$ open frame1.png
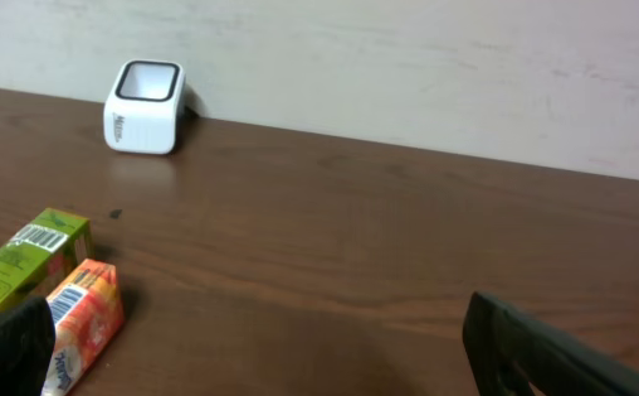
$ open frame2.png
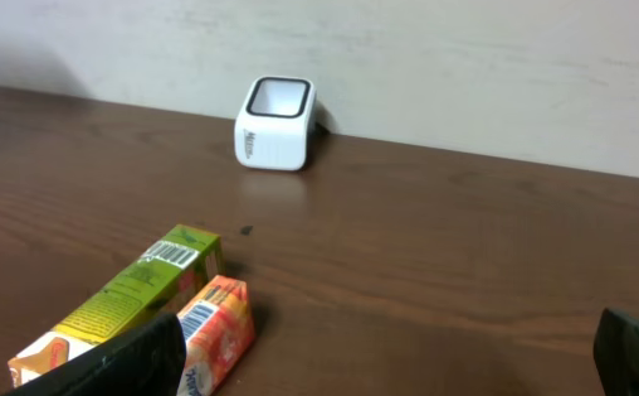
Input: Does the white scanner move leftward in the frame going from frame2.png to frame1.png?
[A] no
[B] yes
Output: [B] yes
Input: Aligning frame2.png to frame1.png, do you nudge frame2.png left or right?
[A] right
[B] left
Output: [B] left
